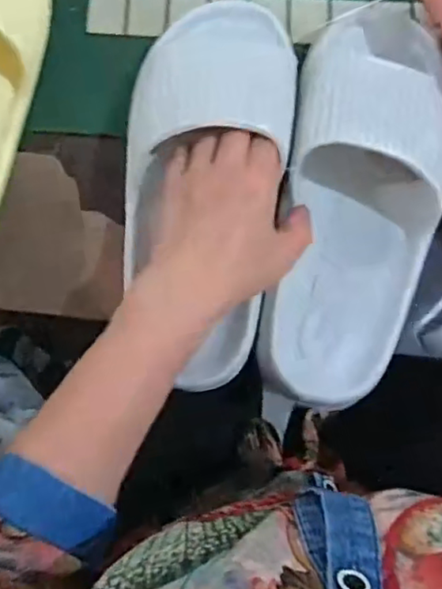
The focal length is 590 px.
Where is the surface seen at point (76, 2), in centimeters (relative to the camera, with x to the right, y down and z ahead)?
(-11.1, -22.4, 44.0)

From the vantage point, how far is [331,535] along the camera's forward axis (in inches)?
10.70

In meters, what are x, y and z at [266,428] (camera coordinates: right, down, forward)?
(0.036, 0.109, 0.494)

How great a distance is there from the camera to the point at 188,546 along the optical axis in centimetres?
27.4

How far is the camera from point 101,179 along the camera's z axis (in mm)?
426

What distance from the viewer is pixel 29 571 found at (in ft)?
0.96

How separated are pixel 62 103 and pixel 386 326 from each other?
0.909ft

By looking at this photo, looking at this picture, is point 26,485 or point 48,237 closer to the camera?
point 26,485

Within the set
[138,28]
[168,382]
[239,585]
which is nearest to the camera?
[239,585]

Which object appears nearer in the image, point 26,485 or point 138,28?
point 26,485

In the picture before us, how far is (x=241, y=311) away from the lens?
39.3cm

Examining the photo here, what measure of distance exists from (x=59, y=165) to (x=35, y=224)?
47mm

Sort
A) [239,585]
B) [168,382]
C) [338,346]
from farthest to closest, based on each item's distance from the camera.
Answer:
1. [338,346]
2. [168,382]
3. [239,585]

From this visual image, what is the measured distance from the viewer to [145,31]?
44.5cm

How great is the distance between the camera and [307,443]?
479 millimetres

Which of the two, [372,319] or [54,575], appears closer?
[54,575]

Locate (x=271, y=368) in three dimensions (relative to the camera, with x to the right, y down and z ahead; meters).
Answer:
(0.032, 0.047, 0.389)

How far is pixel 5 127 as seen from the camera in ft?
1.33

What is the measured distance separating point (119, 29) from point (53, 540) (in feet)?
1.17

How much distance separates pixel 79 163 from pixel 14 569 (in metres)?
0.27

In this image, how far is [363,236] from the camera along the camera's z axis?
1.332ft

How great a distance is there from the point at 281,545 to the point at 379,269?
19.7cm

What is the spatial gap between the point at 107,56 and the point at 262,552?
0.35 metres
